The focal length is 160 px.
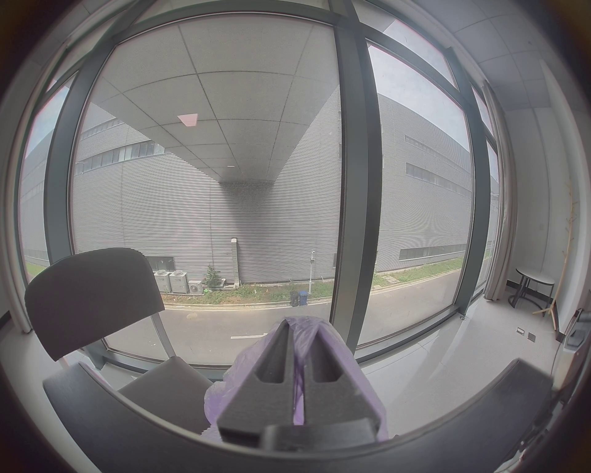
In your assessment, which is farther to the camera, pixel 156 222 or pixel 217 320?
pixel 217 320

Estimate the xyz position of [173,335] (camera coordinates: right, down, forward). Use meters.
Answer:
(-0.616, 0.492, 0.594)

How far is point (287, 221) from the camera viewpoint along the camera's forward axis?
62.9cm

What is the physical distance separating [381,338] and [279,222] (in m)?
1.010

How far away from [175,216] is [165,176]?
0.173m

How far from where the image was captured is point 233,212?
57.8cm

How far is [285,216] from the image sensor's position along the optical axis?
0.624m

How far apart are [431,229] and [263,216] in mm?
1011

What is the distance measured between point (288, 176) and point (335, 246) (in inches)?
14.10

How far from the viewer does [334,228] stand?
0.676 meters

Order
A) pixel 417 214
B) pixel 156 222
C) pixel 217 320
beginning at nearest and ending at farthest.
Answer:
pixel 156 222
pixel 217 320
pixel 417 214

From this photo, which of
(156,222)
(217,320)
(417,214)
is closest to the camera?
(156,222)

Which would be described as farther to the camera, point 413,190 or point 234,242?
point 413,190

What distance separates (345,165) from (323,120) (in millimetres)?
212

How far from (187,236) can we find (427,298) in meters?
1.546

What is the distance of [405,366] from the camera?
0.685 m

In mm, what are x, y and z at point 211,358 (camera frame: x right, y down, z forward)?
(-454, 649, 657)

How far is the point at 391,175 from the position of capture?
692mm

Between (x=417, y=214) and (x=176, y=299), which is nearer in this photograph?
(x=176, y=299)

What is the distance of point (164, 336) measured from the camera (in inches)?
14.19

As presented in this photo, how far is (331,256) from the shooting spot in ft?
2.292

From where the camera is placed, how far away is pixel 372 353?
2.588 ft

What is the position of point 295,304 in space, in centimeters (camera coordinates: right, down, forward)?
(-0.3, 31.1, 70.5)
